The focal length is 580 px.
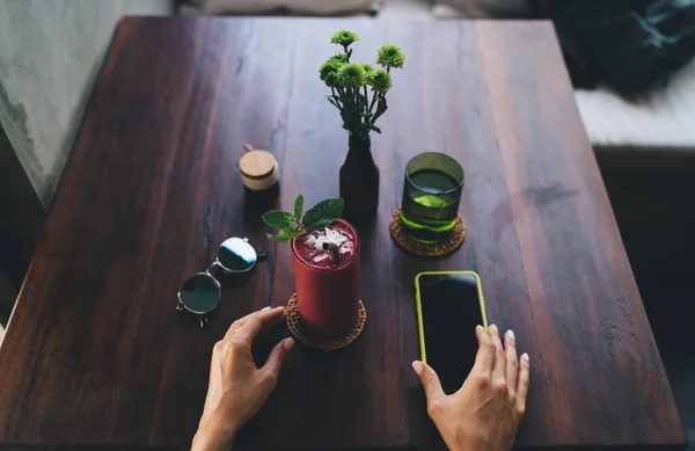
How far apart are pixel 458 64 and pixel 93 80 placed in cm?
93

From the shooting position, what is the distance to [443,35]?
1530mm

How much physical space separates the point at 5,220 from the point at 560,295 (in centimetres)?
117

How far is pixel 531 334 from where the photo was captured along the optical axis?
1027 millimetres

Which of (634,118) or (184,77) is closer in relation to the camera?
(184,77)

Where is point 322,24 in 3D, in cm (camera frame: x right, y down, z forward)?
(-7, -54, 155)

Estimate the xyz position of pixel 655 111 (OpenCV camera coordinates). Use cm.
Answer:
(93, -34, 175)

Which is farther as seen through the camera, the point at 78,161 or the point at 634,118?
the point at 634,118

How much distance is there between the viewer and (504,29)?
5.08 feet

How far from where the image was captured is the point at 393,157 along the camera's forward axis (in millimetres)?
1274

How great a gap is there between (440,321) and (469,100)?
0.60 meters

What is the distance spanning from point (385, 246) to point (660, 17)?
48.9 inches

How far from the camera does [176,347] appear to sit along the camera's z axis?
3.32 feet

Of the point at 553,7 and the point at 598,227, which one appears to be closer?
the point at 598,227

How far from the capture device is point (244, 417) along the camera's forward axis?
0.90m

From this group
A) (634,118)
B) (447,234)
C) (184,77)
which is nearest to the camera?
(447,234)

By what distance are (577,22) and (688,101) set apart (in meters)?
0.42

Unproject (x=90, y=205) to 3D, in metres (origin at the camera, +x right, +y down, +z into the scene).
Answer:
(-0.54, -0.04, 1.20)

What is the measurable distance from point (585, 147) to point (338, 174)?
0.56 metres

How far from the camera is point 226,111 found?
1364mm

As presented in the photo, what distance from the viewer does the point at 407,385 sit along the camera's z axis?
0.97 meters

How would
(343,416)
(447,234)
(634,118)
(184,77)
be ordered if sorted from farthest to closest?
(634,118), (184,77), (447,234), (343,416)

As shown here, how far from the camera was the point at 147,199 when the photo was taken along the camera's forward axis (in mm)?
1210
